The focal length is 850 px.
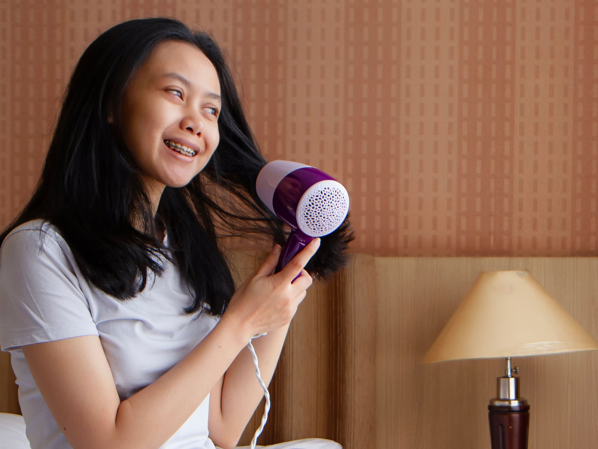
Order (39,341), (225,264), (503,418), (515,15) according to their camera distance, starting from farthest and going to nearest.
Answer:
(515,15), (503,418), (225,264), (39,341)

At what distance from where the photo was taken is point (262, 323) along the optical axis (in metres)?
1.18

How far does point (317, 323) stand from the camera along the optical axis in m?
2.28

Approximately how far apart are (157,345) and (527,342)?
1.02 metres

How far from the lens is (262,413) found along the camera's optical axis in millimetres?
2333

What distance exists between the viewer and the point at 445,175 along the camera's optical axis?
2.38 meters

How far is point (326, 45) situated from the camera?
2462 millimetres

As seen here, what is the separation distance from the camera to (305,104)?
8.10ft

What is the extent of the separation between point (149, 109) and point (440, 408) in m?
1.40

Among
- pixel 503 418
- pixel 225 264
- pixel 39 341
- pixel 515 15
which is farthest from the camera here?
pixel 515 15

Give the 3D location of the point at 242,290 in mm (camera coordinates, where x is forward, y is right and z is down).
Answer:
(1187, -76, 92)

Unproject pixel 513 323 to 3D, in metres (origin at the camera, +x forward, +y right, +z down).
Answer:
(1.94, 0.50, 0.23)

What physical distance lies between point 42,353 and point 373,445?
4.48ft

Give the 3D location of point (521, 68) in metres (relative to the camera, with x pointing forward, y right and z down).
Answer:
(2.35, 0.62, -0.44)

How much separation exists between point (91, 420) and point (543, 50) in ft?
5.72

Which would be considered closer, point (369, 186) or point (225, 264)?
point (225, 264)

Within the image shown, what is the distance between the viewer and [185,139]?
1.22m

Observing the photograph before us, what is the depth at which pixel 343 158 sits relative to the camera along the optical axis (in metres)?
2.44

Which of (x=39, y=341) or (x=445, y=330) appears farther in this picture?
(x=445, y=330)

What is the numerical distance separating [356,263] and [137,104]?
1.13 metres

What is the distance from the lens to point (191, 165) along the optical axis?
125 cm

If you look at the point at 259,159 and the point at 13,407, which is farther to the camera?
the point at 13,407

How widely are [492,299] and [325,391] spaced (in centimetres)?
55
